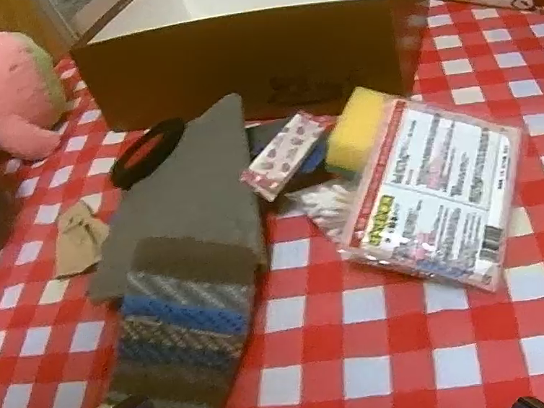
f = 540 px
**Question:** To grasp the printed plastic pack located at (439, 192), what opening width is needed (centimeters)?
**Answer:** 10.8 centimeters

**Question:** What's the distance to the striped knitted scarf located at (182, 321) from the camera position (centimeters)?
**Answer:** 34.9 centimeters

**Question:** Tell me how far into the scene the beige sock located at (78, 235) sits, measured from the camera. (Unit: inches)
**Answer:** 17.4 inches

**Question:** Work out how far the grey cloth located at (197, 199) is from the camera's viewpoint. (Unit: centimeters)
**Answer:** 41.5 centimeters

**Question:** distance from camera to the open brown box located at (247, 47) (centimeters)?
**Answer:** 45.5 centimeters

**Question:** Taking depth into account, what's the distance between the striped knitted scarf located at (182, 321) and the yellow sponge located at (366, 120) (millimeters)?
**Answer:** 200 millimeters

